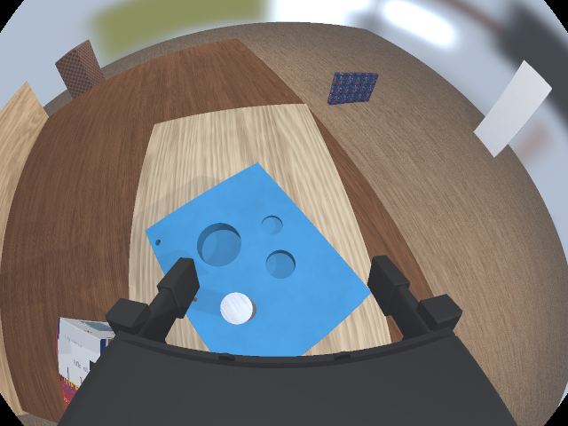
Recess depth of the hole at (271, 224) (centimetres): 0.5
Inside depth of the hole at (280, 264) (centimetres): 1.2
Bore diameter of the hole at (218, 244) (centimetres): 4.8
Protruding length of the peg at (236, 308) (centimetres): 5.2
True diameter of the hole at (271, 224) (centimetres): 2.3
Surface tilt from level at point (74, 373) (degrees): 0
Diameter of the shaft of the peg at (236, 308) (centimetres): 2.3
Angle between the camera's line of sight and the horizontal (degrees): 63
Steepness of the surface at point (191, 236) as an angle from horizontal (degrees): 0
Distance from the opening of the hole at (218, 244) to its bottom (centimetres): 1.9
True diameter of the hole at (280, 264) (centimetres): 3.0
